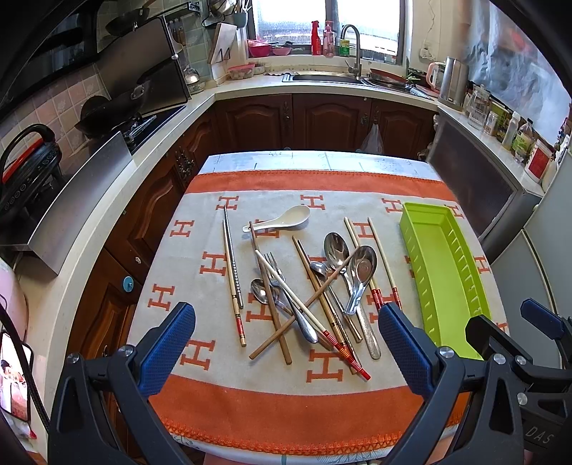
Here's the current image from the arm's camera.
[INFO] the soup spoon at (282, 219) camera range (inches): 15.7
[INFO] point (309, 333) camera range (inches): 10.1
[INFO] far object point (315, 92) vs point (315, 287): point (315, 92)
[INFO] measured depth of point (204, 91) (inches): 34.5
